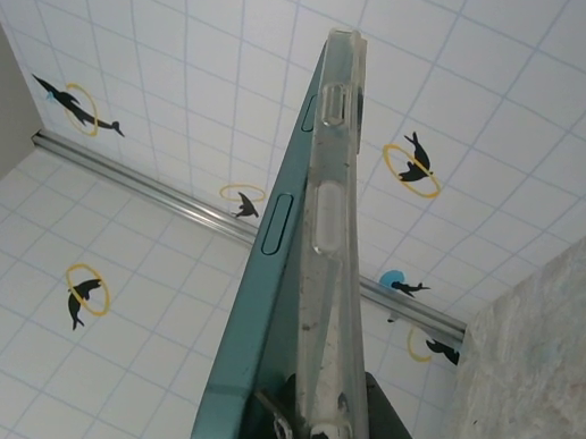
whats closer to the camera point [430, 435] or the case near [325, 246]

the case near [325, 246]

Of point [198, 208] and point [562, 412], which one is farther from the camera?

point [198, 208]

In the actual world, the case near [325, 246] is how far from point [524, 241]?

63.4cm

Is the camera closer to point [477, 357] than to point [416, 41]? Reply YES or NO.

NO

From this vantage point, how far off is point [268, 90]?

62.3cm

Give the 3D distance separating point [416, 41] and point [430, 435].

65.6cm

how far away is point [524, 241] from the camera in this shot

62.6cm

